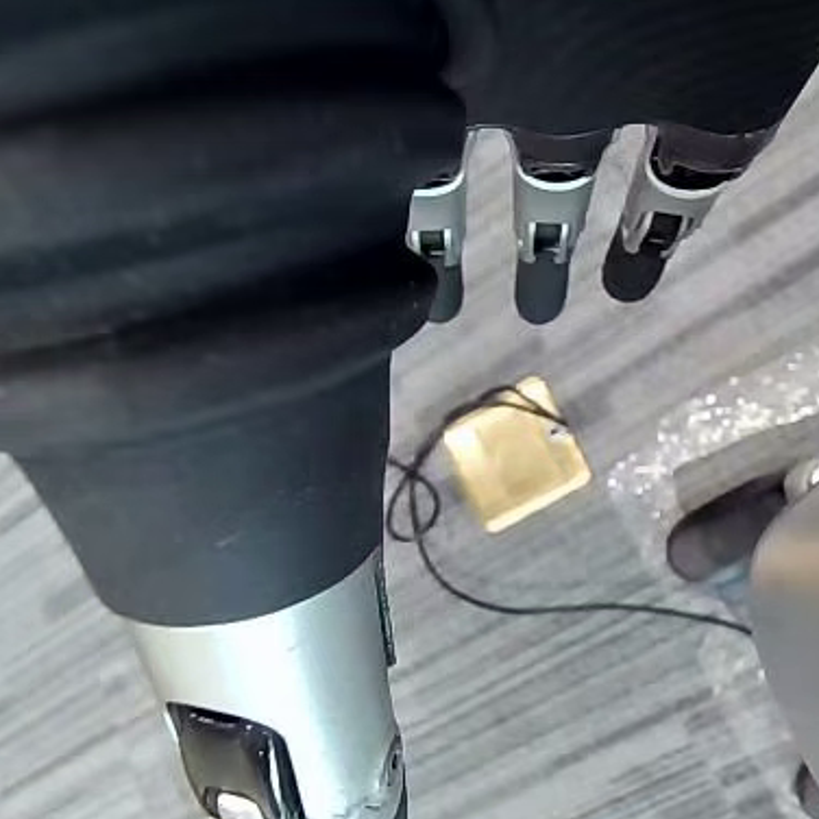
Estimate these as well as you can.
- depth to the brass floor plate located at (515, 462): 63 centimetres
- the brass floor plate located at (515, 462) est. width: 12 centimetres
